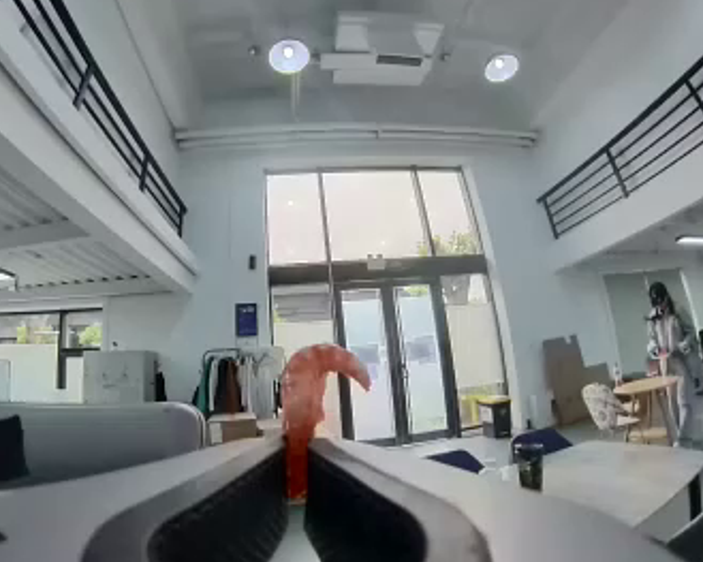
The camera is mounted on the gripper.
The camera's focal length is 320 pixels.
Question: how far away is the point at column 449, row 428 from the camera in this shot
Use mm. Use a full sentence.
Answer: Looking through the camera, the point at column 449, row 428 is about 4429 mm away.

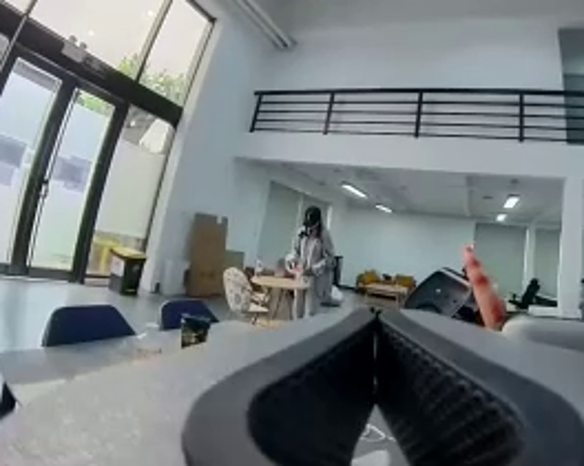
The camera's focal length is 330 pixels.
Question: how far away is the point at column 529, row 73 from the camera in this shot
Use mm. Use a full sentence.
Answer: Looking through the camera, the point at column 529, row 73 is about 3582 mm away.

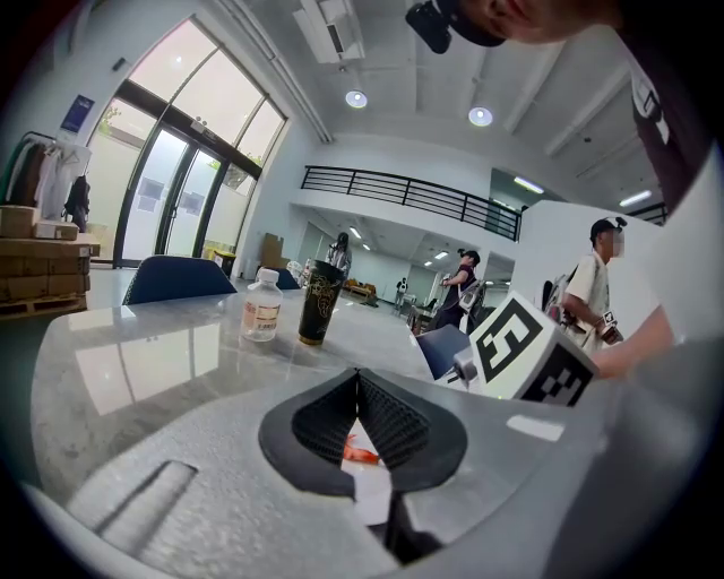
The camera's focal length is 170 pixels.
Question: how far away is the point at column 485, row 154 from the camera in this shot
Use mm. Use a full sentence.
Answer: Looking through the camera, the point at column 485, row 154 is about 3341 mm away.

